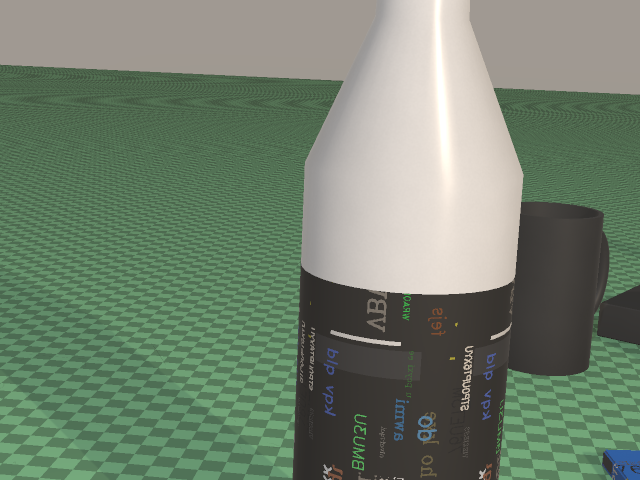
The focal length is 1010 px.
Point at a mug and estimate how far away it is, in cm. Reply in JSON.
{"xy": [557, 287], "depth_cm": 70.0}
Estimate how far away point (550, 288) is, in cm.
70.0
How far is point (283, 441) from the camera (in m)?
0.58
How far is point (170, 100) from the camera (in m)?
3.17
